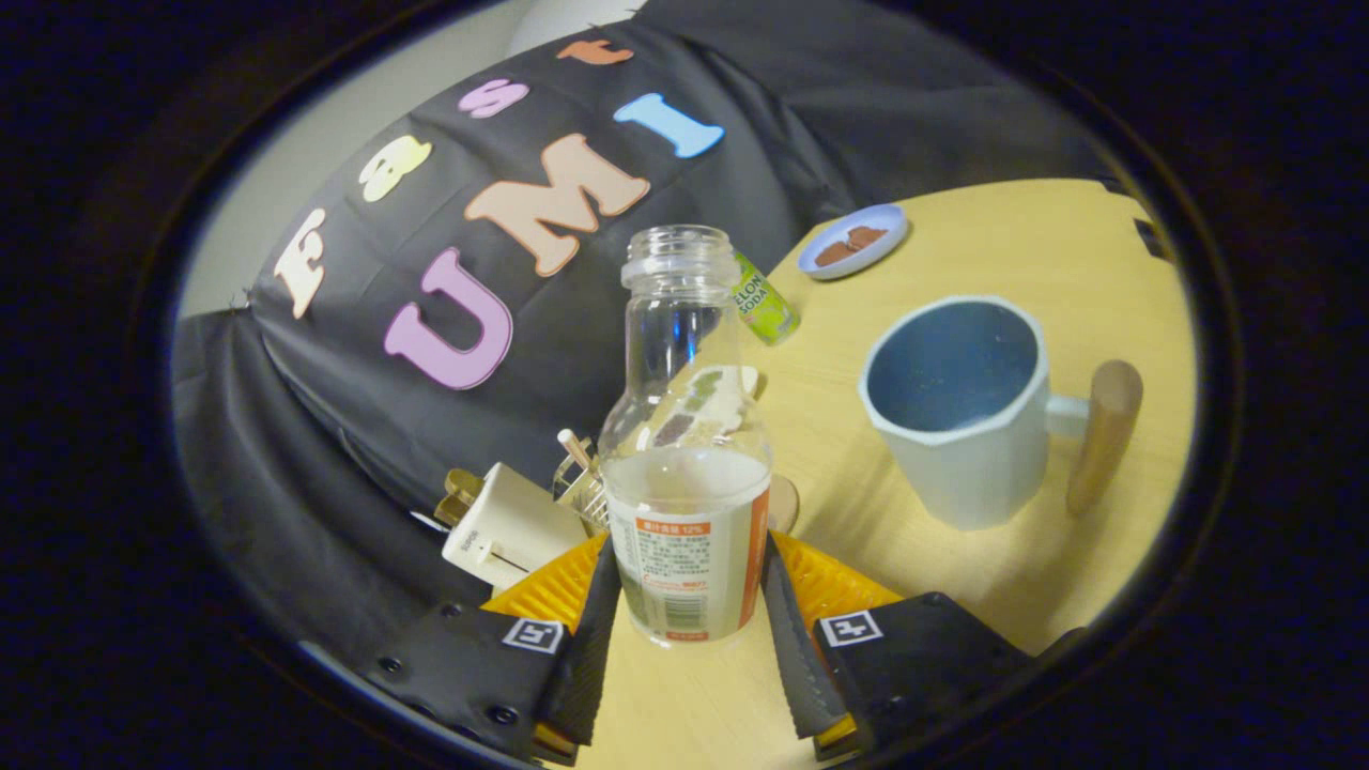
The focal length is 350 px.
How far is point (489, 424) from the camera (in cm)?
67.5
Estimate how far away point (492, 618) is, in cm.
6.4
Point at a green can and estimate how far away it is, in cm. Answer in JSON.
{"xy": [767, 313], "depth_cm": 39.6}
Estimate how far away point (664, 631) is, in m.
0.107
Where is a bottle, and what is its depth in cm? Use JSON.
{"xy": [687, 468], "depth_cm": 9.8}
